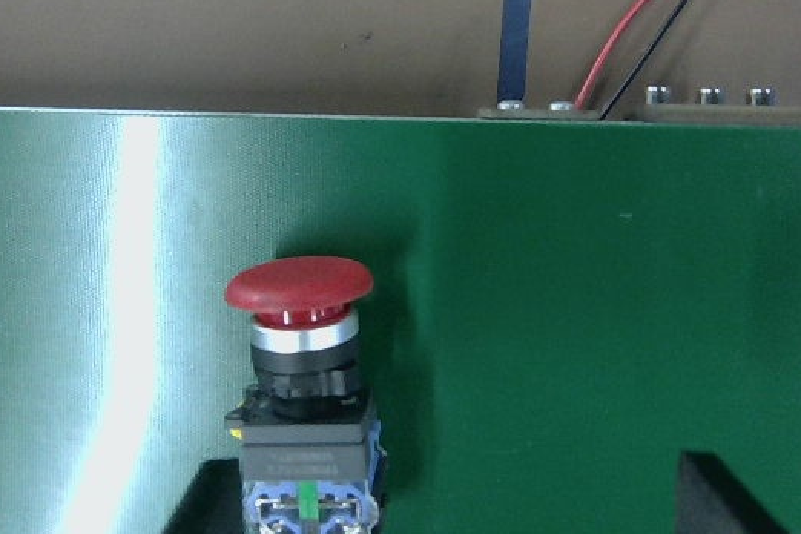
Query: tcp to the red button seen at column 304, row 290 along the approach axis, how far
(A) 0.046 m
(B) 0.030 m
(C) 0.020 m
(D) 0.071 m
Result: B
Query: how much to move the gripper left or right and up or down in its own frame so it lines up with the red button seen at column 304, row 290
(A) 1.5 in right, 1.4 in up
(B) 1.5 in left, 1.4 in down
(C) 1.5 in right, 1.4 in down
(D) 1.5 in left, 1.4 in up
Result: D
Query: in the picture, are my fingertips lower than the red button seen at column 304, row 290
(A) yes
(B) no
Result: A
